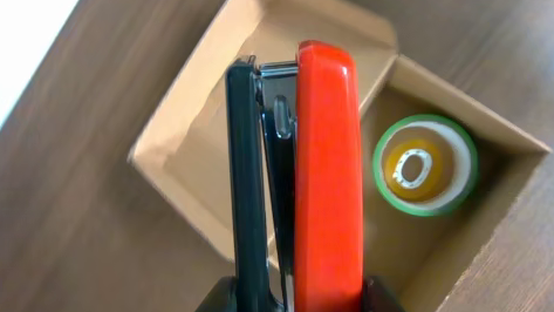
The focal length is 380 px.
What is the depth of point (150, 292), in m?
0.42
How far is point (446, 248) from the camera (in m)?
0.36
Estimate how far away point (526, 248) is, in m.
0.37
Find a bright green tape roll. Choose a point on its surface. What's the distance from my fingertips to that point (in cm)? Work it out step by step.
Where the fingertips would meet: pixel (299, 293), depth ≈ 9.5 cm
Bright green tape roll: pixel (433, 122), depth ≈ 33.9 cm
Forward = object depth - fingertip depth = 33.9 - 9.5 = 24.4 cm
Right of the fingertips ≈ 11.8 cm
Down from the fingertips ≈ -6.6 cm
Total distance = sqrt(forward^2 + right^2 + down^2) = sqrt(24.4^2 + 11.8^2 + (-6.6)^2) = 27.9 cm
